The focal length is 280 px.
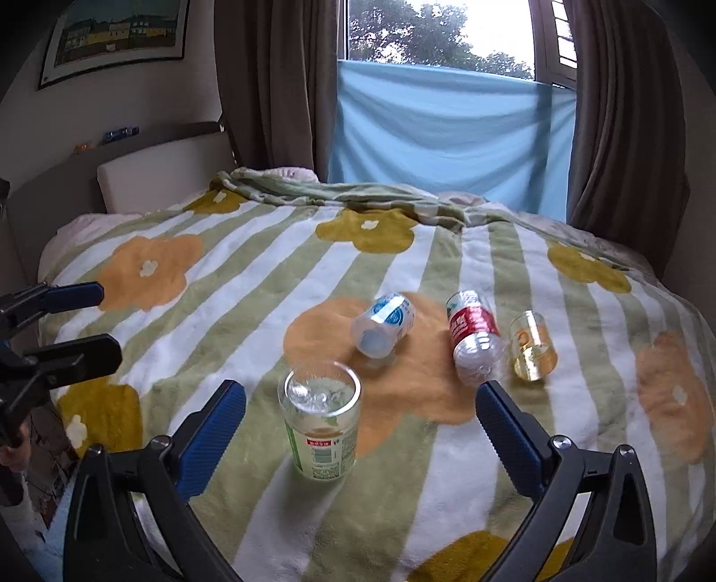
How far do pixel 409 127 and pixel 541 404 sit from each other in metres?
1.120

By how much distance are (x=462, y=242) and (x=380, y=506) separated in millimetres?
560

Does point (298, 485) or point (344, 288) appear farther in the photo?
point (344, 288)

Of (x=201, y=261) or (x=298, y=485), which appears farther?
(x=201, y=261)

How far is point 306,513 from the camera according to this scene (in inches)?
7.34

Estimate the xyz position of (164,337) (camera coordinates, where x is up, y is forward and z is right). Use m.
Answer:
(-0.050, 0.359, -0.310)

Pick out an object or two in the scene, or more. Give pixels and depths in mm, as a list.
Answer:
- red-labelled [471,342]: 285 mm
- blue-labelled [383,323]: 319 mm
- headboard [147,170]: 697 mm
- flowered blanket [223,313]: 413 mm

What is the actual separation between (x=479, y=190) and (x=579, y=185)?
44.5 centimetres

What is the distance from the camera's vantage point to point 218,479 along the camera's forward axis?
0.663ft

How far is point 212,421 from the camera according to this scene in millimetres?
79

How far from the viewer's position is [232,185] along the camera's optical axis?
0.801 m

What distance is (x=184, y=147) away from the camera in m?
0.820

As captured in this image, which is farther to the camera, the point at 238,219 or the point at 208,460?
the point at 238,219

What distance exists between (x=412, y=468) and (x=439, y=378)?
117 mm

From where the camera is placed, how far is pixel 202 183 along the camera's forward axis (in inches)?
37.04

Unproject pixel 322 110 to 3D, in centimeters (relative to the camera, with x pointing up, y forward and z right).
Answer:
(79.8, 91.1, -14.6)

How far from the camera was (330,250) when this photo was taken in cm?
57.5

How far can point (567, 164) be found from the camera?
2.626 ft
